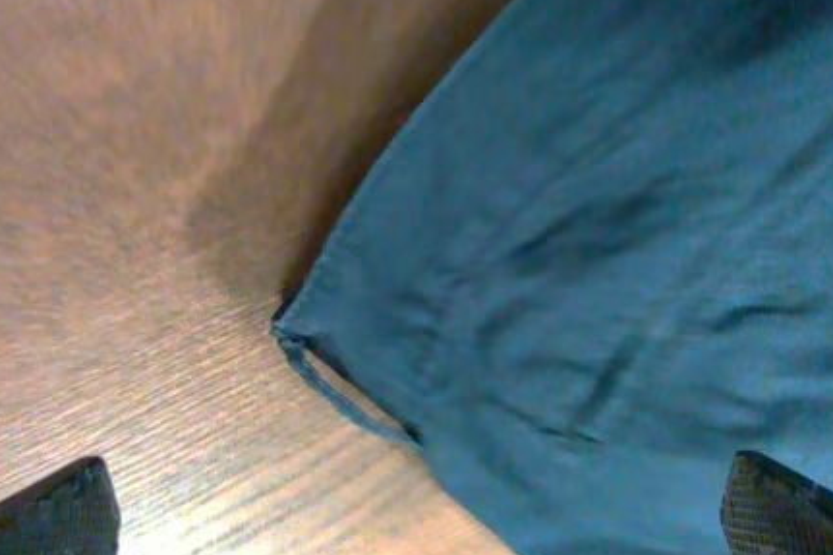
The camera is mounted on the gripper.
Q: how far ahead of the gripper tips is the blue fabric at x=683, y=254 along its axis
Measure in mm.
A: 102 mm
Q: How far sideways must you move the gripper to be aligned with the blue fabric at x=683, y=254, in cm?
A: Right by 7.9 cm
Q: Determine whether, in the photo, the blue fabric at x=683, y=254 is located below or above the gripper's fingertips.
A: Above
